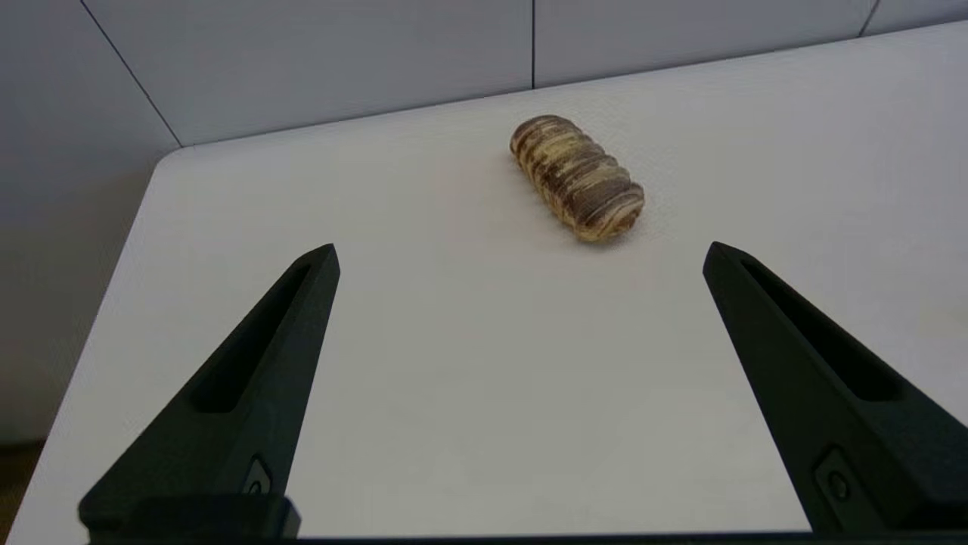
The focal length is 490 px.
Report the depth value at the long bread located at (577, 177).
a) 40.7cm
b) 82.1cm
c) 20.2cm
a

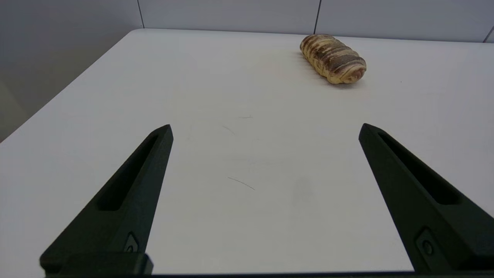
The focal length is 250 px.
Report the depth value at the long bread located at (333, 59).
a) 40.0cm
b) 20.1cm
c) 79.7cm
a

